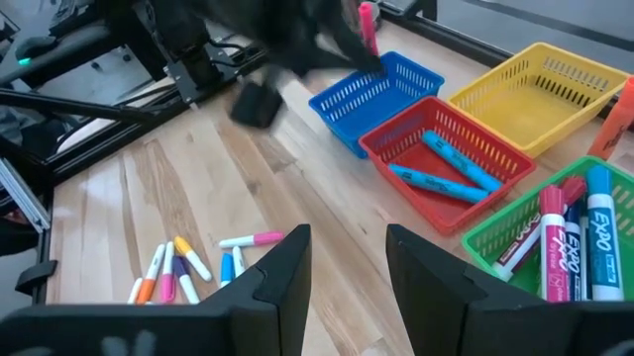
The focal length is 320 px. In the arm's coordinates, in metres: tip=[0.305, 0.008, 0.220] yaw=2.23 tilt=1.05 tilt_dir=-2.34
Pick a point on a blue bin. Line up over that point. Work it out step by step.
Blue bin: pixel (371, 84)
Going straight down, the gripper lands: below the image
Gap right in the image: about 0.020 m
Gap up in the image: about 0.364 m
Image right, in the arm's axes = (cos(yaw), sin(yaw)) = (cos(2.23), sin(2.23)) = (-0.612, 0.790)
Image up, in the arm's axes = (-sin(yaw), cos(yaw)) = (-0.790, -0.612)
Move = gap right * image right + gap up * image up = 0.020 * (-0.612, 0.790) + 0.364 * (-0.790, -0.612) = (-0.300, -0.207) m
Goal = tip + move = (0.305, 0.008) + (-0.300, -0.207) = (0.005, -0.199) m
Distance to move = sqrt((-0.300)^2 + (-0.207)^2) = 0.364 m
Lined up already (within 0.02 m)? 0.364 >= 0.02, so no
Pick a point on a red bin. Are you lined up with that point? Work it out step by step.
Red bin: pixel (397, 133)
Going straight down, the gripper lands: below the image
Gap right in the image: about 0.041 m
Gap up in the image: about 0.244 m
Image right, in the arm's axes = (cos(yaw), sin(yaw)) = (cos(2.23), sin(2.23)) = (-0.612, 0.790)
Image up, in the arm's axes = (-sin(yaw), cos(yaw)) = (-0.790, -0.612)
Move = gap right * image right + gap up * image up = 0.041 * (-0.612, 0.790) + 0.244 * (-0.790, -0.612) = (-0.218, -0.117) m
Goal = tip + move = (0.305, 0.008) + (-0.218, -0.117) = (0.087, -0.109) m
Distance to move = sqrt((-0.218)^2 + (-0.117)^2) = 0.247 m
Lined up (within 0.02 m)? 0.247 >= 0.02, so no
